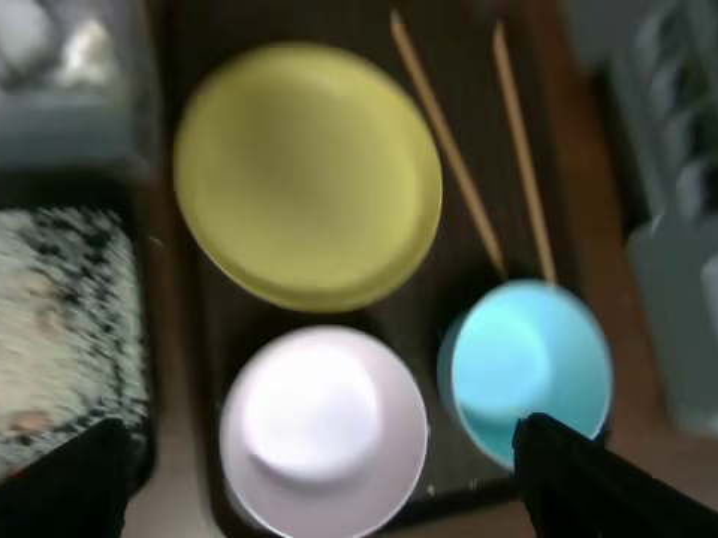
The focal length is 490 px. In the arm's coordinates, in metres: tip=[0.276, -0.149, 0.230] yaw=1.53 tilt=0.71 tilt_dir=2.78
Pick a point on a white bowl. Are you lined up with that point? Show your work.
White bowl: at (320, 426)
Where the gripper would land, going straight down: (228, 394)
Offset right in the picture ≈ 0.060 m
Offset up in the picture ≈ -0.021 m
Picture right, in the arm's axes = (cos(yaw), sin(yaw)) = (cos(1.53), sin(1.53)) = (0.041, 0.999)
Picture up, in the arm's axes = (-sin(yaw), cos(yaw)) = (-0.999, 0.041)
Move = offset right × picture right + offset up × picture up = 0.060 × (0.041, 0.999) + (-0.021) × (-0.999, 0.041) = (0.023, 0.059) m
Target = tip + move = (0.276, -0.149) + (0.023, 0.059) = (0.299, -0.090) m
Length of the move = √(0.023² + 0.059²) = 0.063 m
Lined up (within 0.02 m)? 0.063 ≥ 0.02, so no
